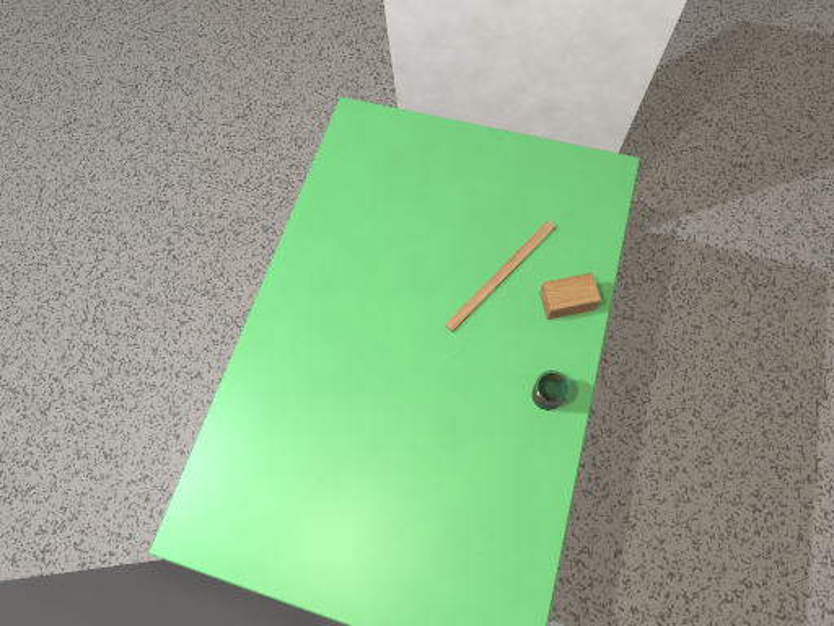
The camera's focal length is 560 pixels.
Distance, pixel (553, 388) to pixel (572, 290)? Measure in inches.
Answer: 5.3
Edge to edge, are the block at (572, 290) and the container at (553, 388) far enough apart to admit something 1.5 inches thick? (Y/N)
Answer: Y
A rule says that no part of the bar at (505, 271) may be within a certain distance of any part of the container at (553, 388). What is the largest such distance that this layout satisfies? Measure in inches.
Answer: 5.2
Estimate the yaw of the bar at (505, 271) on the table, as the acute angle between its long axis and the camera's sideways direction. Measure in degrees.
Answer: 46
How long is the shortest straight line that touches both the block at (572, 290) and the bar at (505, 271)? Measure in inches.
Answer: 2.0
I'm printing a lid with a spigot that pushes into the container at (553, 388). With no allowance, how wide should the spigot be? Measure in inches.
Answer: 1.5
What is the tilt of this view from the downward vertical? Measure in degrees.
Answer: 20
